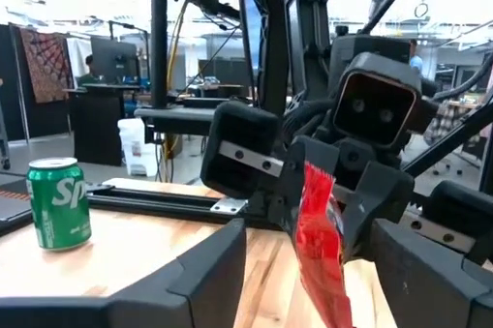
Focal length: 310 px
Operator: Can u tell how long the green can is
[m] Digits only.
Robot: 0.126
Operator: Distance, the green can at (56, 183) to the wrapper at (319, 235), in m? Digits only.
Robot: 0.431
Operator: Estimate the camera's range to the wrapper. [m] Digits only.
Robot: 0.102
